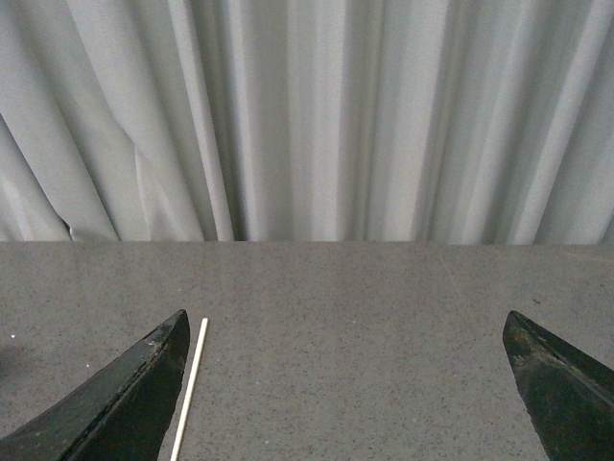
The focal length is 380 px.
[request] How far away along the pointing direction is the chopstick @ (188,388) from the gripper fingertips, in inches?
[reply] 7.8 in
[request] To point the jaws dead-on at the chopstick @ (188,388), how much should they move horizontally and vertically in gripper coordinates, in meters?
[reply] left: 0.137 m, down: 0.281 m
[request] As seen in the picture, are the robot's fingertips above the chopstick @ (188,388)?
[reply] yes
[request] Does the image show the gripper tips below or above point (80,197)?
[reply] below
